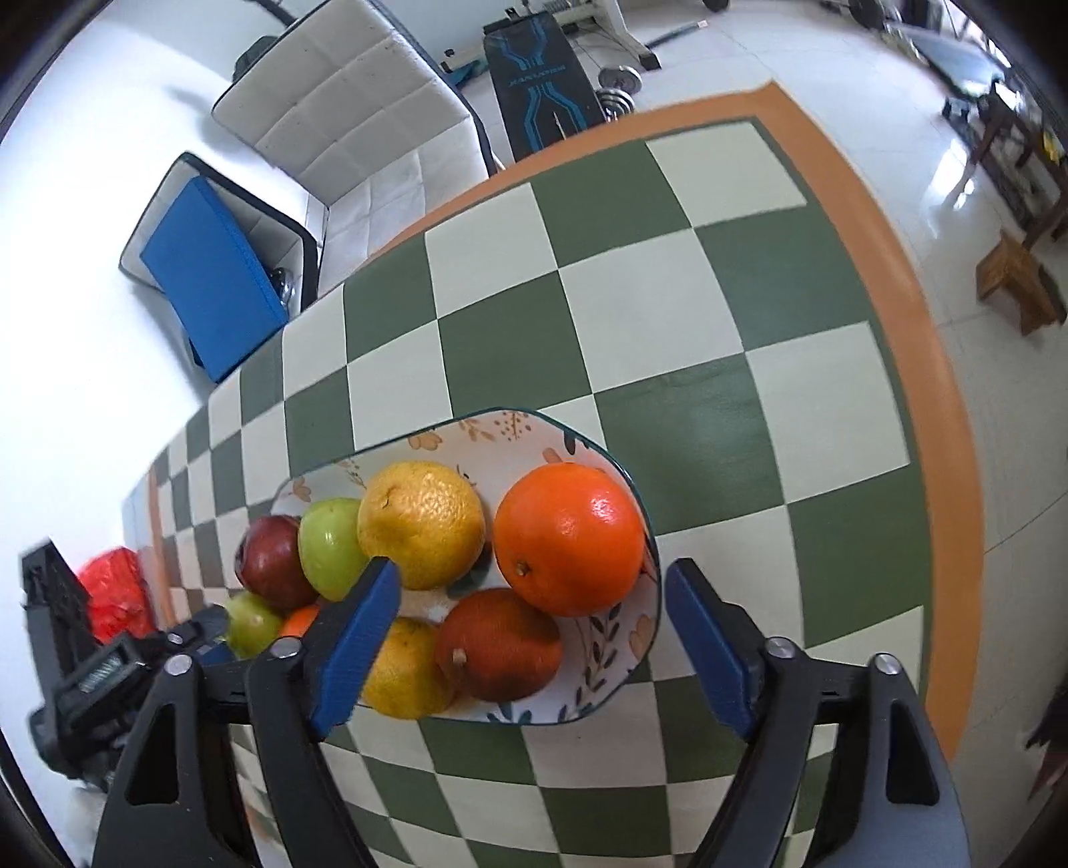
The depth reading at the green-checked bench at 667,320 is 7.4 inches.
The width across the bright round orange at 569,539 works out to 2.2 inches.
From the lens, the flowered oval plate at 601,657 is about 6.8 inches away.
